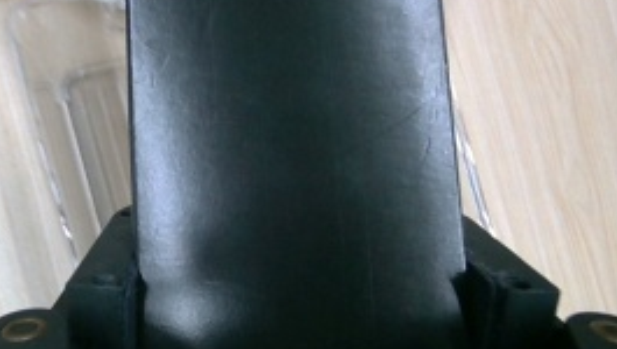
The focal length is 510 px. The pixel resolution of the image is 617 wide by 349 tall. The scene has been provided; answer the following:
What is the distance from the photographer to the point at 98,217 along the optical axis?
236 mm

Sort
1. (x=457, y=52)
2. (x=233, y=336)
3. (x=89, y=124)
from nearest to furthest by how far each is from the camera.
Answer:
(x=233, y=336) → (x=89, y=124) → (x=457, y=52)

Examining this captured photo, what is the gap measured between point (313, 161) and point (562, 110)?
283 millimetres

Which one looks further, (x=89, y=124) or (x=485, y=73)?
(x=485, y=73)

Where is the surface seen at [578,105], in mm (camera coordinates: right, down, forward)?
(156, -39, 322)

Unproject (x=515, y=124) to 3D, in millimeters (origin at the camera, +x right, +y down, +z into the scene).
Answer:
(116, -28, 308)

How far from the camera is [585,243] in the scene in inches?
12.30

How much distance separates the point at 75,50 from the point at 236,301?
0.704ft

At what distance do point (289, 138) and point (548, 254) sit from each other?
271 millimetres

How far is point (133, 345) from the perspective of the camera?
70 mm

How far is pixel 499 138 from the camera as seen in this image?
11.98 inches

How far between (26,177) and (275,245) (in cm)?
20.2

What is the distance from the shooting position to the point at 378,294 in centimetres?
7.6

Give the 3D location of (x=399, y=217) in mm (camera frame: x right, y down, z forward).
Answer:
(13, 7, 78)

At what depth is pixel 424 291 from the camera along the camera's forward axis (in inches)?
3.04

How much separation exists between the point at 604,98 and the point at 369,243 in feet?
0.998

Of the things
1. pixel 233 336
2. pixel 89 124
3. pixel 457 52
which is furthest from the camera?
pixel 457 52

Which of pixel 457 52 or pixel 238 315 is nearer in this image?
pixel 238 315

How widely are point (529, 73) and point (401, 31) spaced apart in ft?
0.854

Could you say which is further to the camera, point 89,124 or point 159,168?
point 89,124

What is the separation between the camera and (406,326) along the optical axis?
76 mm

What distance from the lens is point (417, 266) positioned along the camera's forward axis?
0.255 ft

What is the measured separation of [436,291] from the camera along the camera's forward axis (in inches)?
3.06
